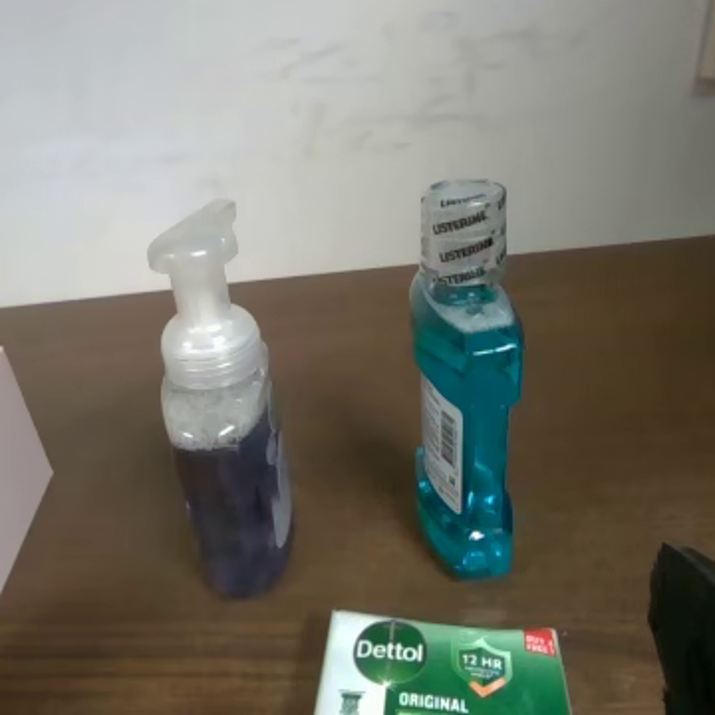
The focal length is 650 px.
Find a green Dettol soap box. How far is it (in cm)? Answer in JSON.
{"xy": [404, 666], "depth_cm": 23.3}
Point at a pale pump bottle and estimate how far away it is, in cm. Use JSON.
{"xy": [217, 388], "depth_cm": 25.4}
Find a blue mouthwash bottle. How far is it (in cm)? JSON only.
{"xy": [469, 338], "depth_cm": 23.3}
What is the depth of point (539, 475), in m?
0.352
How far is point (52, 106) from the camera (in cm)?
55.5
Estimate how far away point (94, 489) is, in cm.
38.7
